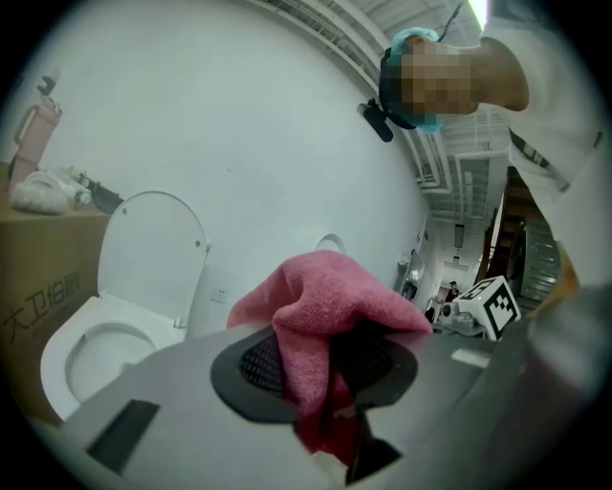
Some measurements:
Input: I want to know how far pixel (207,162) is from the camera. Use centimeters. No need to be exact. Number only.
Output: 56
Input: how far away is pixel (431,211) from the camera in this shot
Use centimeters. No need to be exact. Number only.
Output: 226
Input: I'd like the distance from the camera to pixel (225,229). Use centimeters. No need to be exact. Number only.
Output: 65
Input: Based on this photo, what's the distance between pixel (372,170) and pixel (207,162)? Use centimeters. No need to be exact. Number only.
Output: 124
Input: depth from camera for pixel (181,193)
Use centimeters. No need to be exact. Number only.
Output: 52
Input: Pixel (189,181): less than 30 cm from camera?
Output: Nope
